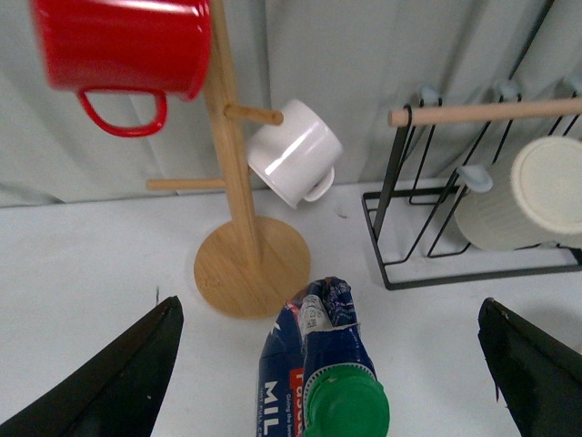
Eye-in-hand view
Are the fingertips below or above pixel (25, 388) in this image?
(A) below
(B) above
B

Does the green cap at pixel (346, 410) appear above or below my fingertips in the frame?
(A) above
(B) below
B

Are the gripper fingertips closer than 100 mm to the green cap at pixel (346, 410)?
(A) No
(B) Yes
B

